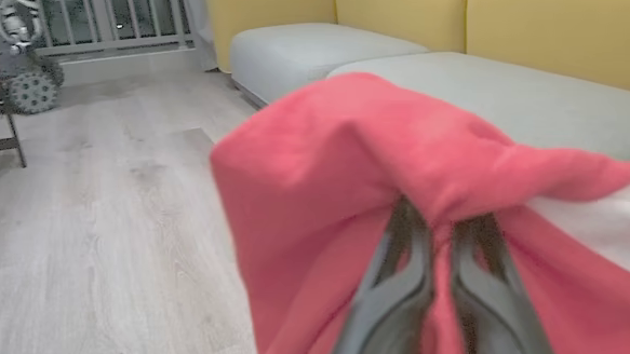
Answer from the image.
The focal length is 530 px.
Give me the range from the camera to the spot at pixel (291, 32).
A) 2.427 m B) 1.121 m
A
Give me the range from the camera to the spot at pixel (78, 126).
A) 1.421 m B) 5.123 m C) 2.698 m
C
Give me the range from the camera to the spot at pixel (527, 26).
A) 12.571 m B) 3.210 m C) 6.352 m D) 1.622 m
D
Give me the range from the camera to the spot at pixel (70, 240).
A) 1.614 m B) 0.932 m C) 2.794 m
A
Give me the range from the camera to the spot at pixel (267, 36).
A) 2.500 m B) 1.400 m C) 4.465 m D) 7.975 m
A
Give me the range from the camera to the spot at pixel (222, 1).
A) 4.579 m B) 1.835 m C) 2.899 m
C
